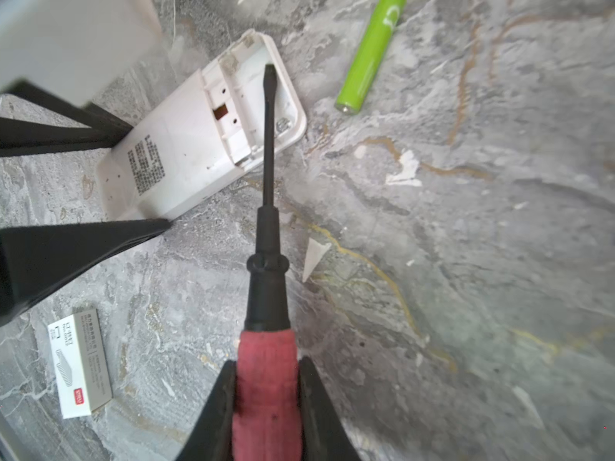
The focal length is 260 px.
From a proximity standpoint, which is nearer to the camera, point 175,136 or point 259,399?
point 259,399

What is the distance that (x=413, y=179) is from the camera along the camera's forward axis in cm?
10.8

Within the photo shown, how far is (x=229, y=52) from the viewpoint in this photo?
0.118m

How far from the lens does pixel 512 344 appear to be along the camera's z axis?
0.328 feet

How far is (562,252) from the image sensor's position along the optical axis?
0.097 metres

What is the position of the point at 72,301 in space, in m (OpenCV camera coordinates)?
(-0.171, 0.049, 0.163)

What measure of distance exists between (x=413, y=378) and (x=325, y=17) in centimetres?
14.7

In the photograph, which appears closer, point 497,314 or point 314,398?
point 314,398

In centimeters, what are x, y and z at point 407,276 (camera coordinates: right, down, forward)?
(3.7, 1.6, 10.8)

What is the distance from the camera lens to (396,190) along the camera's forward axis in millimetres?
109

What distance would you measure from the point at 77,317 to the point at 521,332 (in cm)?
22.0

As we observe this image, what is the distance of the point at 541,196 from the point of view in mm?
99

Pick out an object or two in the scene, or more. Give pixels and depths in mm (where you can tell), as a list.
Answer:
- screwdriver (268,239)
- small white staple box (80,365): 138 mm

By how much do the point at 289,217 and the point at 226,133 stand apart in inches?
1.83

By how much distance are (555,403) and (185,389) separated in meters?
0.153

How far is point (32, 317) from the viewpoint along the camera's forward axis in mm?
177

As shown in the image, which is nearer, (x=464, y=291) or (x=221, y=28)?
(x=464, y=291)

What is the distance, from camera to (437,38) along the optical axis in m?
0.106
